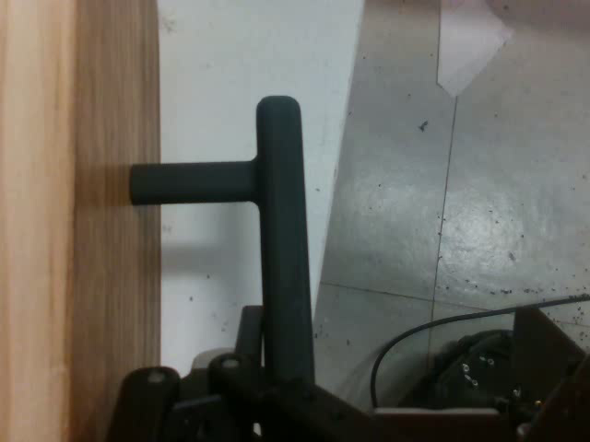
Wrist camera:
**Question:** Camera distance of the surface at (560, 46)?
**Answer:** 888 millimetres

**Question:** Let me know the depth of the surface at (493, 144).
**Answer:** 857 millimetres

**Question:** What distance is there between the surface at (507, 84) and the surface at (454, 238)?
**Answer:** 259 millimetres

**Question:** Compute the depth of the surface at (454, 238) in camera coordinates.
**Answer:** 830 millimetres

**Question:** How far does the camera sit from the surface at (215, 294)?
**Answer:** 246 millimetres

